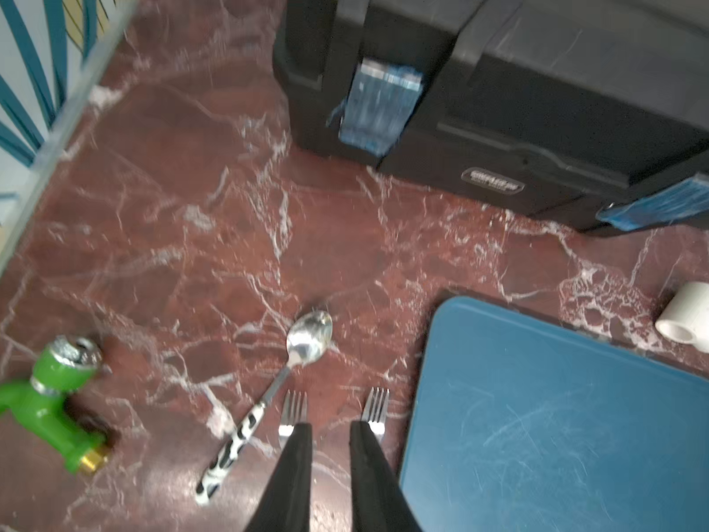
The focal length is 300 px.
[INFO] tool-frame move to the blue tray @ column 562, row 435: 238 mm right, then 195 mm down, then 136 mm forward
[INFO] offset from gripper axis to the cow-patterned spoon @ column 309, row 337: 19 mm left, then 86 mm down
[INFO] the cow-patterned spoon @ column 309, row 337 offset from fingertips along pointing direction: 149 mm
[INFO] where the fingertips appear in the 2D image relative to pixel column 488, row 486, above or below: above
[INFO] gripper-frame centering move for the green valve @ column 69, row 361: 200 mm left, then 77 mm down
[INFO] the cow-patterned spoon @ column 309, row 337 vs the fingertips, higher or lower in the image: higher
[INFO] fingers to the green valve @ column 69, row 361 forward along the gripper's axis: 111 mm
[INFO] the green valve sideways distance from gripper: 200 mm left
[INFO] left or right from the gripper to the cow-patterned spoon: left
